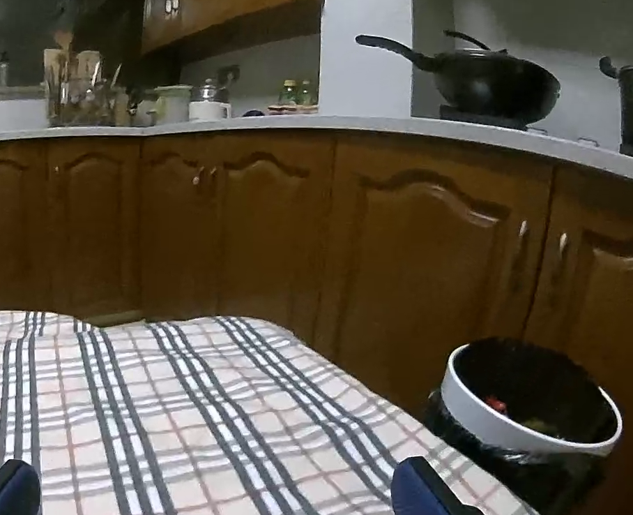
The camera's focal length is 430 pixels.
What distance is the surface at (151, 129) from the camera at in centimeters?
Answer: ~142.5cm.
What's the depth to the surface at (310, 322) in centimeters?
Answer: ~101.0cm.
how far away is the surface at (199, 35) from the camera in this shot
Answer in centimeters.
Answer: ~172.2cm.
how much behind the surface at (480, 440) is the surface at (466, 222)
Answer in centimeters.
Answer: ~40.6cm.
For this image, is the camera closer to the surface at (24, 243) or not, when compared with the surface at (560, 388)? Write 1 for yes and 0 for no.
Answer: 0
